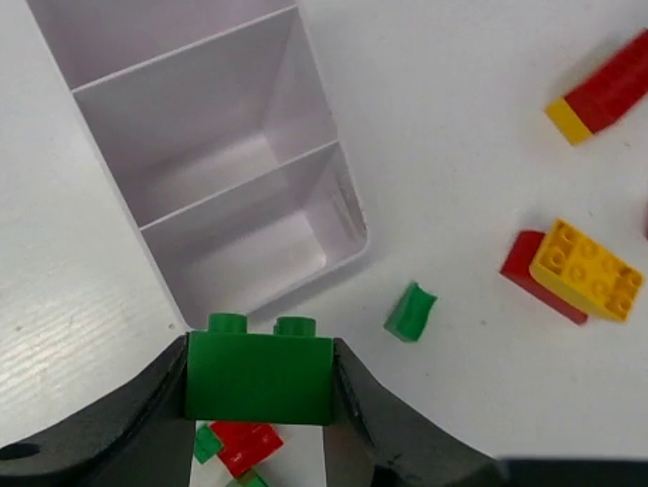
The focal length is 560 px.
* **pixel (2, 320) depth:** 0.274 m
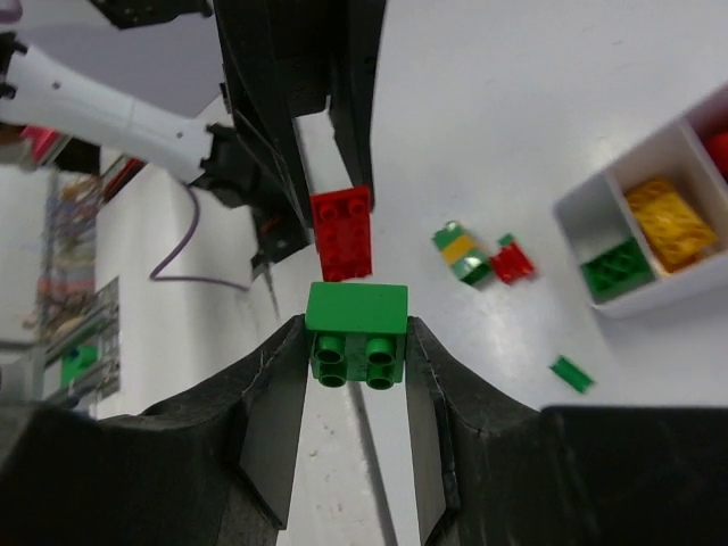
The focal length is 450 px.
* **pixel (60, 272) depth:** 2.087 m
